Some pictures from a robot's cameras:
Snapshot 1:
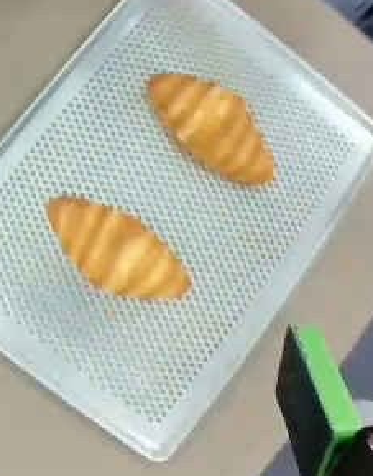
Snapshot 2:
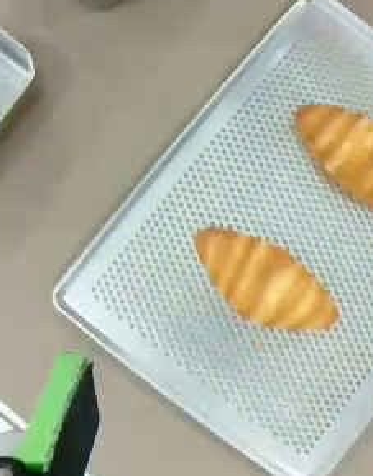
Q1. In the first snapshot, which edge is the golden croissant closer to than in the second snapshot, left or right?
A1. left

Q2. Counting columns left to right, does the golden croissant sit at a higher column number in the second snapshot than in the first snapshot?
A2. yes

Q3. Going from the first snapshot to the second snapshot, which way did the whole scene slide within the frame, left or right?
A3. right

